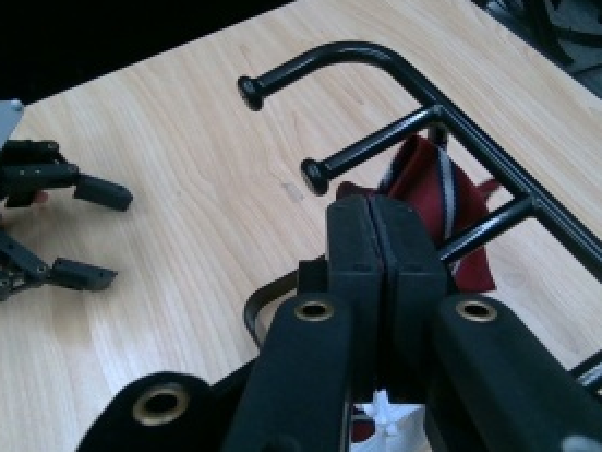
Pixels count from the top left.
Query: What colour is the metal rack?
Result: The metal rack is black.
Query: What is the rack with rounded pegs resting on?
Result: The rack is resting on a table.
Query: Is it the surface at (435, 97) or the surface at (587, 284) that's farther from the camera?
Result: The surface at (587, 284)
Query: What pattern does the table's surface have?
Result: Light wood grain
